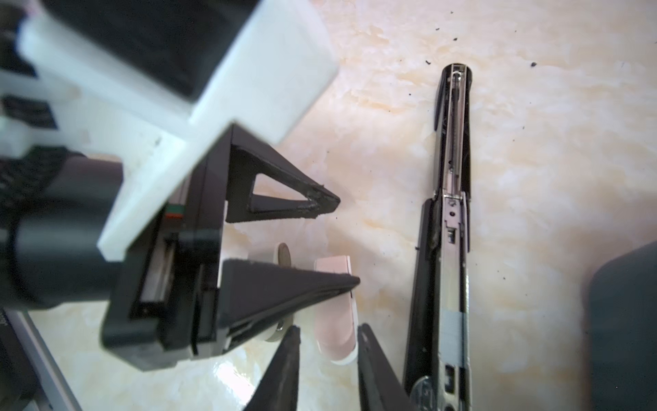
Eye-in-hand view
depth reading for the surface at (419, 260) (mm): 175
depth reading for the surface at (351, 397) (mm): 151
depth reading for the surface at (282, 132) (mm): 55
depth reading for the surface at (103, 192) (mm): 83
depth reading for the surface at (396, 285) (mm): 175
